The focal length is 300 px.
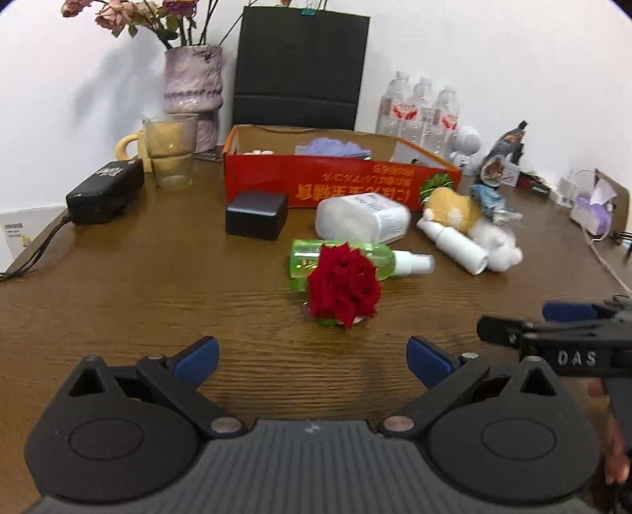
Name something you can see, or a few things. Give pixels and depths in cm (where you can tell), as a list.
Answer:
- white jar (363,218): 26.8 cm
- black paper bag (300,67): 47.7 cm
- yellow mug (132,146)
- white spray bottle (454,243): 29.4 cm
- green spray bottle (383,259): 24.1 cm
- red cardboard box (348,186): 35.4 cm

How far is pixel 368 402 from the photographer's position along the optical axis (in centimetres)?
15.9

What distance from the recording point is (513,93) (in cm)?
60.2

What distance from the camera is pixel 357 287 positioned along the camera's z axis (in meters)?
0.198

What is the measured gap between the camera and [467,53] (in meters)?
0.543

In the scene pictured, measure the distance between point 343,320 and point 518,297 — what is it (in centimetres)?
20.7

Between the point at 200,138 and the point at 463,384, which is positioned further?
the point at 200,138

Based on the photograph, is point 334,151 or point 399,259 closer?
point 399,259

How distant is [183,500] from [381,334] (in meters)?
0.185

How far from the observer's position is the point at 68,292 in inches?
7.66

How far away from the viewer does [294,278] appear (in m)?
0.229

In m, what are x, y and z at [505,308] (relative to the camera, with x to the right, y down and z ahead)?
(0.184, 0.041, 0.242)

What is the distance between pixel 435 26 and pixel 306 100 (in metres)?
0.411

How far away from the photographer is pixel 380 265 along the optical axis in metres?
0.240

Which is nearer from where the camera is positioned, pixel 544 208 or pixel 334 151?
pixel 334 151

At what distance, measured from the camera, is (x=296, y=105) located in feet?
1.715

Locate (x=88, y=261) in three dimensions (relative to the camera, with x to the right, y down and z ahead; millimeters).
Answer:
(-227, -4, 233)

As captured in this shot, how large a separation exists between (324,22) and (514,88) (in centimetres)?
58.6
